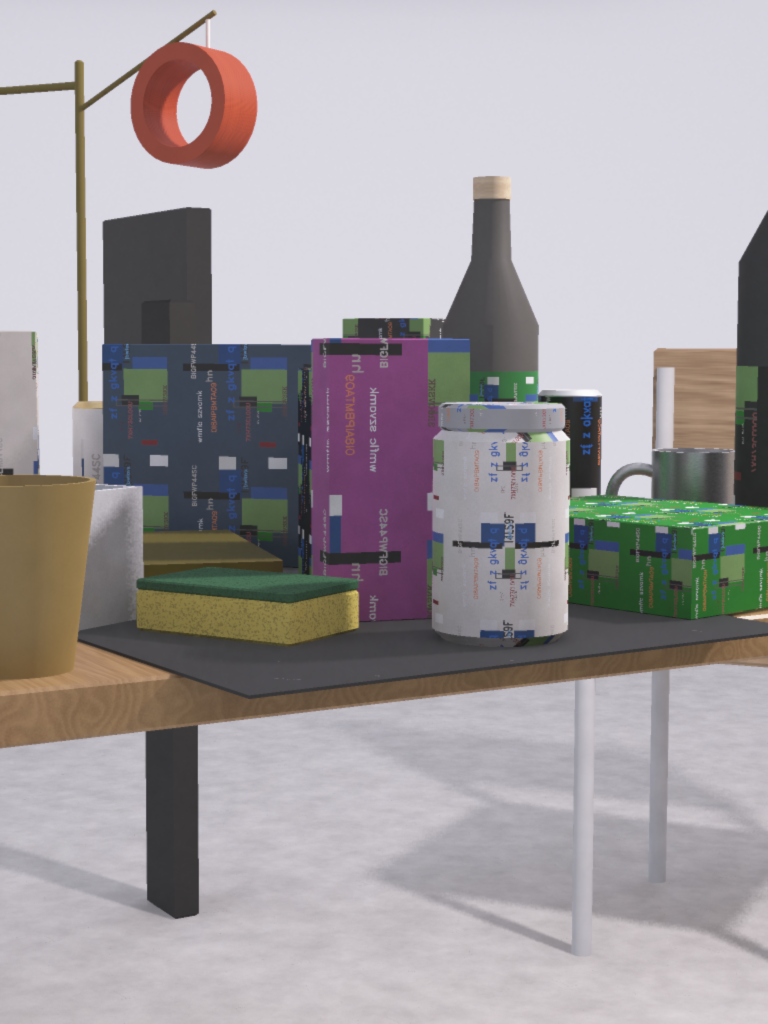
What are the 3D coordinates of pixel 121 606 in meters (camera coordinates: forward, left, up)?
(1.063, 0.158, -0.057)

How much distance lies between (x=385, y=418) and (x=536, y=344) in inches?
13.82

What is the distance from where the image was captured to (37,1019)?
2.231 metres

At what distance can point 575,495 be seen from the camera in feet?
4.715

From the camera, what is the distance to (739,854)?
2.974 meters

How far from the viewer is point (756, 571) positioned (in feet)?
3.675

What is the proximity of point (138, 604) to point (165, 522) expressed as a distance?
0.337m

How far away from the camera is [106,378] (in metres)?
1.366

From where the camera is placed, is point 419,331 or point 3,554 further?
point 419,331

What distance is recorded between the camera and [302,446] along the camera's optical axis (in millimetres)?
1228

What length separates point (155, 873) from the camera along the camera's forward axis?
8.773ft

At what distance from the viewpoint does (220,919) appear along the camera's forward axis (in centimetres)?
262.6

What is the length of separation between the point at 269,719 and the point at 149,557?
292.7cm

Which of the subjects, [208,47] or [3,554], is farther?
[208,47]

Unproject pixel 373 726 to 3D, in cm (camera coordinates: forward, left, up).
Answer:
(398.0, 2.4, -48.5)

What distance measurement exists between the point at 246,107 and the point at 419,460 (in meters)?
0.594

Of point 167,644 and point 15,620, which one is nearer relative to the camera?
point 15,620
